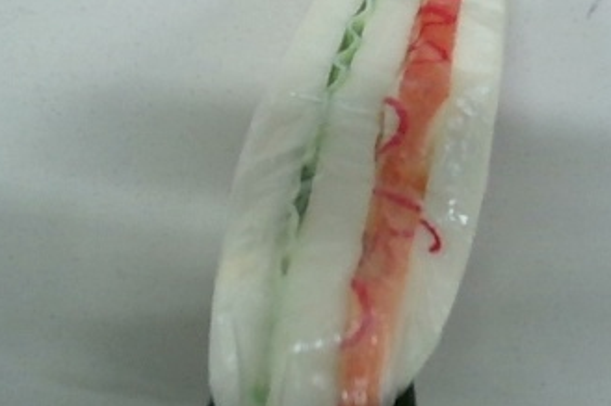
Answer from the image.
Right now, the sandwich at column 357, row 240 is 1.9 inches from the gripper tips.
